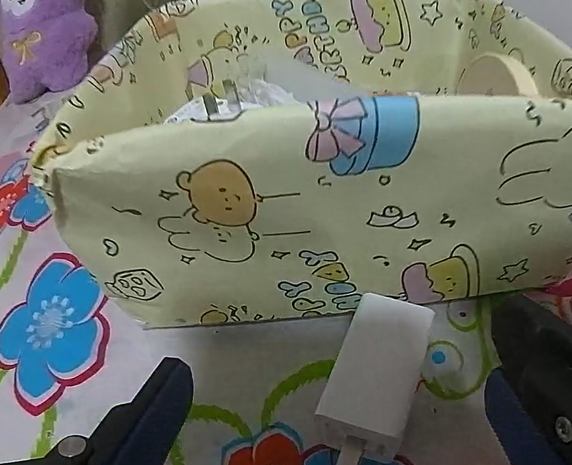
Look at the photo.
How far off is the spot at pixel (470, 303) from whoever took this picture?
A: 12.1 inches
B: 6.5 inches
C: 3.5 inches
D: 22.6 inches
B: 6.5 inches
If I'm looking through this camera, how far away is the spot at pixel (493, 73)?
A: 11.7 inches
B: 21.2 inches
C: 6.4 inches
C: 6.4 inches
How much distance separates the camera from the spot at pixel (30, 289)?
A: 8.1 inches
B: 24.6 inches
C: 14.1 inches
A: 8.1 inches
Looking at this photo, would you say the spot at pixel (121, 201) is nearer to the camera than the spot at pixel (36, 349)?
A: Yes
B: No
A: Yes
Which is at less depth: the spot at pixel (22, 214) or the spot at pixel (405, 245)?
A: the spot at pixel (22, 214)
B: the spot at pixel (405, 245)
B: the spot at pixel (405, 245)
